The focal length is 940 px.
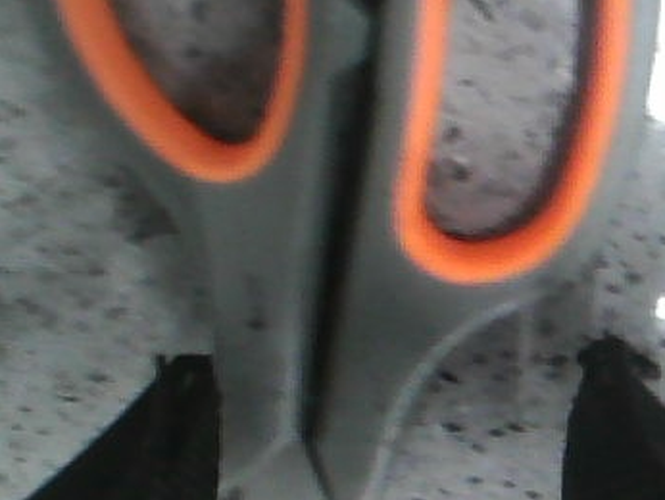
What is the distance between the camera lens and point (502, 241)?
0.124 meters

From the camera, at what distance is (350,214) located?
12.3 cm

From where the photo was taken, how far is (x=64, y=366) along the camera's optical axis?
145 mm

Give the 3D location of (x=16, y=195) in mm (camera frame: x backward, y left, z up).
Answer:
(-137, 44, 8)

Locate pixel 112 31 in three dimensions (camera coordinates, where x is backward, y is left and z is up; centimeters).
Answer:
(-11.9, 2.8, 2.7)

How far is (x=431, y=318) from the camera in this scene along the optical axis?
4.92 inches

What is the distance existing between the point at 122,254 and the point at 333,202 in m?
0.034

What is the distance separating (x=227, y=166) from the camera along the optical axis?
0.122 m

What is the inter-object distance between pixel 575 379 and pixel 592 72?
0.045 metres

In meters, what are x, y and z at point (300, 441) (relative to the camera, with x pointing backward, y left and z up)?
(-0.134, 0.004, -0.026)

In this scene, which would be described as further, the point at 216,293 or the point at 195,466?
the point at 216,293

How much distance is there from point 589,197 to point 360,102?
0.104ft

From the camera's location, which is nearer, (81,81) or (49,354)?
(81,81)

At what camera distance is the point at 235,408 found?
13.5 centimetres

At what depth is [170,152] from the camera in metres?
0.121

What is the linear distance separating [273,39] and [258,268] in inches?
1.18

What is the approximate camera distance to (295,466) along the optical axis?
13.6 cm

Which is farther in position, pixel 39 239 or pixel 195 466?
pixel 39 239

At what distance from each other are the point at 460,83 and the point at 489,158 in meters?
0.011

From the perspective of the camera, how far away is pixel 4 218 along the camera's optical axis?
13.8cm
